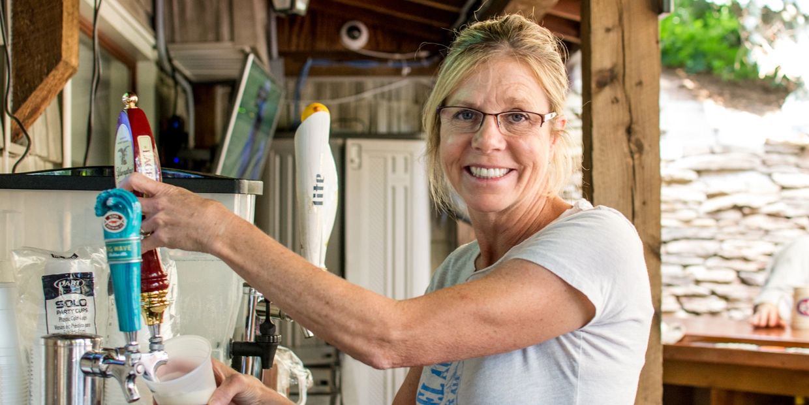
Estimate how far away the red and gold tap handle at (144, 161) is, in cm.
88.1
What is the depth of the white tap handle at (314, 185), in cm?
110.7
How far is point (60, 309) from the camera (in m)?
0.975
